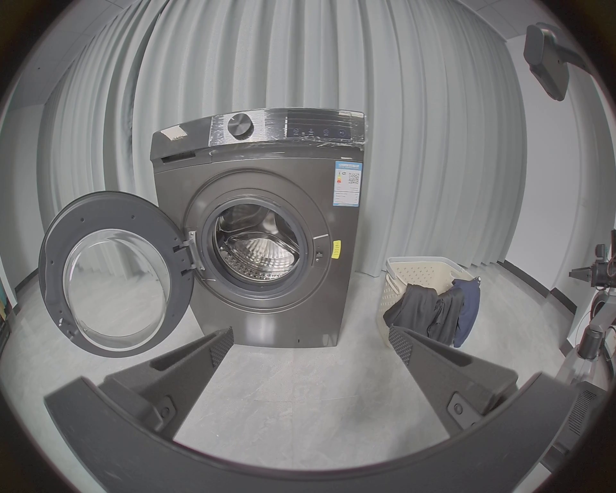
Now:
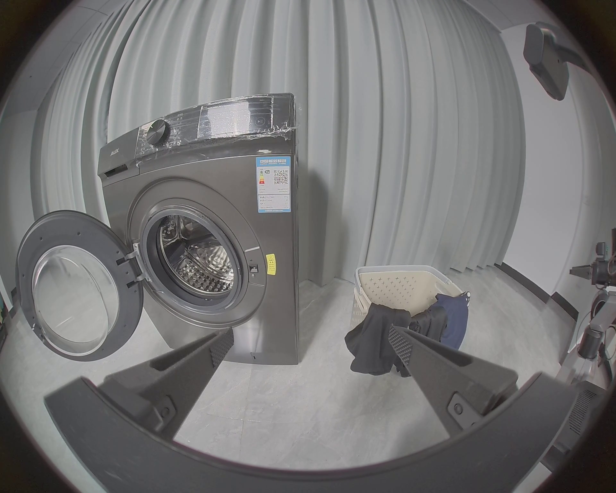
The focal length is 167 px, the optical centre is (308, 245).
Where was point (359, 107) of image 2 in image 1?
[384, 116]
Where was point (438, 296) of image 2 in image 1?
[455, 281]
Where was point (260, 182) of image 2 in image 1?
[337, 181]
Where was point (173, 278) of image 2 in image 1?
[225, 266]
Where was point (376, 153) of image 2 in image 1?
[398, 158]
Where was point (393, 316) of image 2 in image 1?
[426, 294]
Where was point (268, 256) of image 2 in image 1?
[334, 242]
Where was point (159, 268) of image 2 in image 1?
[214, 257]
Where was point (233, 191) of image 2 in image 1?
[313, 186]
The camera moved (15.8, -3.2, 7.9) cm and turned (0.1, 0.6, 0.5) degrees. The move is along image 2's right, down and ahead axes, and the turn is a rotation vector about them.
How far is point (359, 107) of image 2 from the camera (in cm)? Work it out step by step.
Match in image 1: (384, 116)
Lens distortion: too large to triangulate
Estimated depth: about 69.5 cm
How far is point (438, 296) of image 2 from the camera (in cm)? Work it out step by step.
Match in image 1: (455, 281)
Lens distortion: too large to triangulate
Estimated depth: about 47.7 cm
